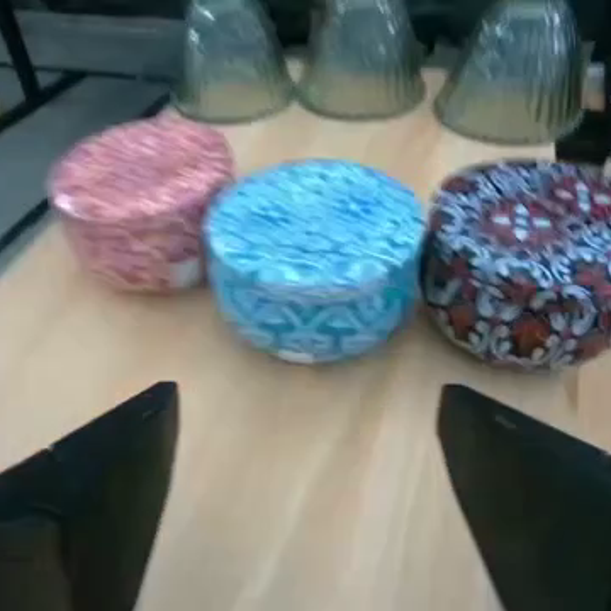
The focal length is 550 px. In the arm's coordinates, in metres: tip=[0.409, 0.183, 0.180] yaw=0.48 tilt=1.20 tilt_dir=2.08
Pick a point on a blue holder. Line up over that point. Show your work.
Blue holder: at (314, 255)
Going straight down, the gripper lands at: (307, 520)
Gap right in the image ≈ 0.005 m
Gap up in the image ≈ 0.051 m
Image right, in the arm's axes = (cos(yaw), sin(yaw)) = (cos(0.48), sin(0.48)) = (0.887, 0.462)
Image up, in the arm's axes = (-sin(yaw), cos(yaw)) = (-0.462, 0.887)
Move = gap right × image right + gap up × image up = 0.005 × (0.887, 0.462) + 0.051 × (-0.462, 0.887) = (-0.019, 0.048) m
Goal = tip + move = (0.409, 0.183) + (-0.019, 0.048) = (0.390, 0.231) m
Length of the move = √((-0.019)² + 0.048²) = 0.052 m
Lined up to begin with (within 0.02 m)? 0.052 ≥ 0.02, so no
